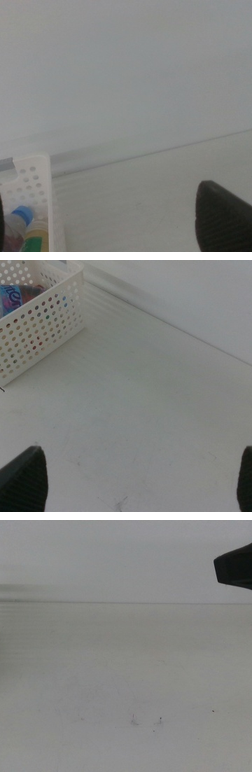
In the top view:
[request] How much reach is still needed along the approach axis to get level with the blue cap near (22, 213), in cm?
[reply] roughly 29.7 cm
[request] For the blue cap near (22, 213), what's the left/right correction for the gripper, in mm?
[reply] 106 mm left
